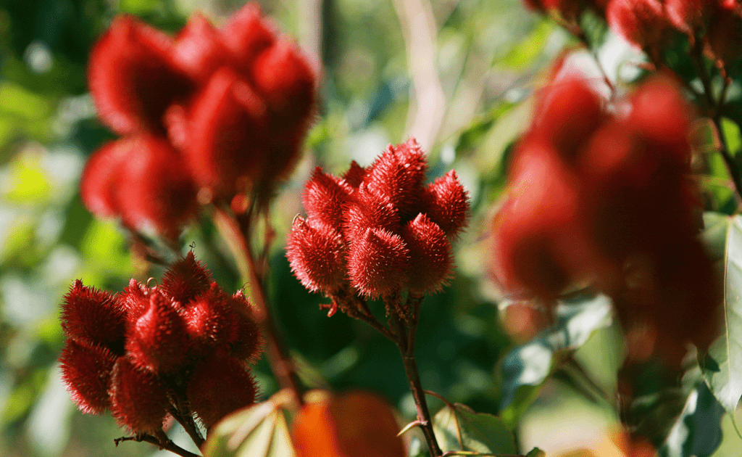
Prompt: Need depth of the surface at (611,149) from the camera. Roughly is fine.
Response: 0.16 m.

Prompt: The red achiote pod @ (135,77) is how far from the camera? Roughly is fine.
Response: 0.25 m.

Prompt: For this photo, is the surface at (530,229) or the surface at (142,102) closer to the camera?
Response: The surface at (530,229).

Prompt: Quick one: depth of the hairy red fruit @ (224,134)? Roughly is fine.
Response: 0.24 m.

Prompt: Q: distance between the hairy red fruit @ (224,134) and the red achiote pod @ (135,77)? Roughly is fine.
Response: 0.04 m.

